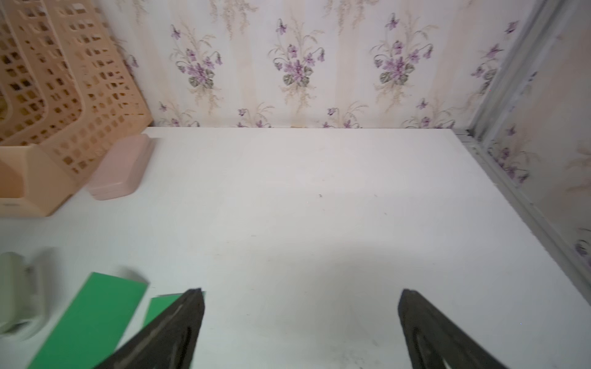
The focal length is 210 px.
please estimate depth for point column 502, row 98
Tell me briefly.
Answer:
The depth is 45.4 cm.
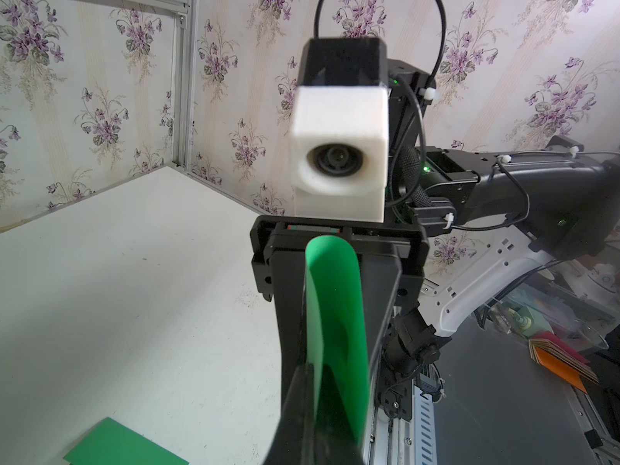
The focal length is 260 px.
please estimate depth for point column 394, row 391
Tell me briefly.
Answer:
The depth is 48.3 cm.
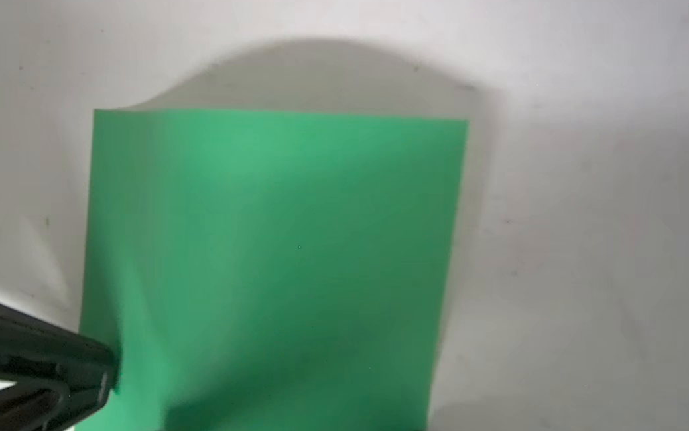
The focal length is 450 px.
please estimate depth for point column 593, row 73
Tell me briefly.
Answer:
The depth is 8.7 cm.
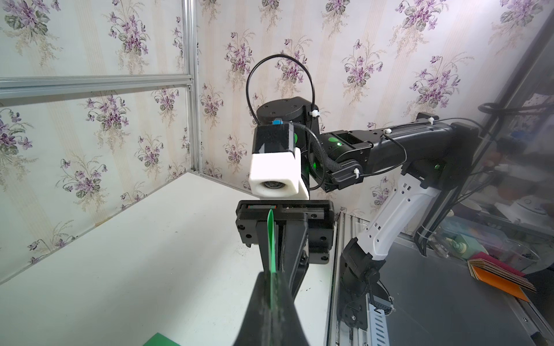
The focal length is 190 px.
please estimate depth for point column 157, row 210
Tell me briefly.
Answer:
The depth is 68.9 cm.
